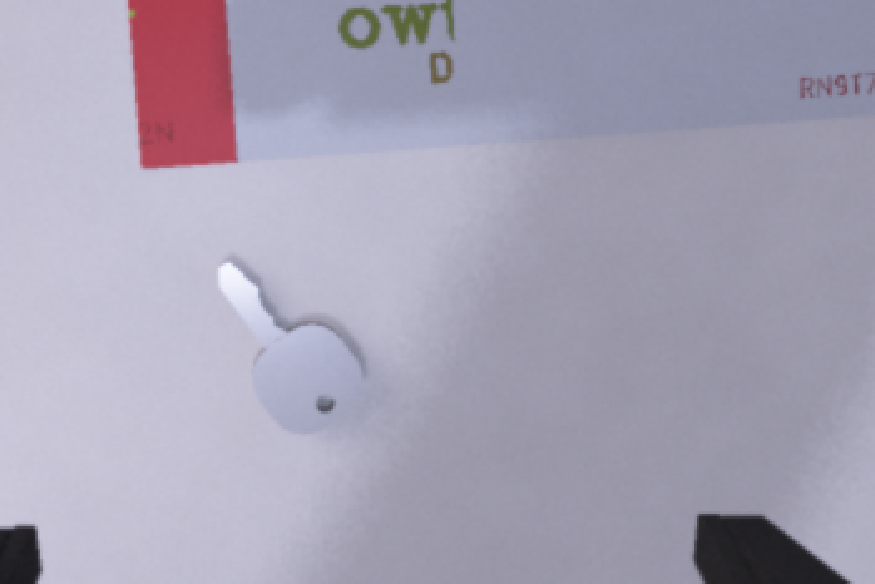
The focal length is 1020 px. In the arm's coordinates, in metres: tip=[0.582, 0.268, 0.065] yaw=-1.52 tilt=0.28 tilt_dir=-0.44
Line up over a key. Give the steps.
Key: pixel (294, 362)
Going straight down, the gripper lands at: (295, 323)
Offset right in the picture: about -0.001 m
Offset up in the picture: about -0.007 m
Picture right, in the arm's axes = (cos(yaw), sin(yaw)) = (cos(-1.52), sin(-1.52)) = (0.051, -0.999)
Picture up, in the arm's axes = (-sin(yaw), cos(yaw)) = (0.999, 0.051)
Move = offset right * picture right + offset up * picture up = -0.001 * (0.051, -0.999) + (-0.007) * (0.999, 0.051) = (-0.007, 0.001) m
Goal = tip + move = (0.582, 0.268) + (-0.007, 0.001) = (0.575, 0.269) m
Distance to move = sqrt((-0.007)^2 + 0.001^2) = 0.007 m
Lined up to begin with (within 0.02 m)? 0.007 < 0.02, so yes
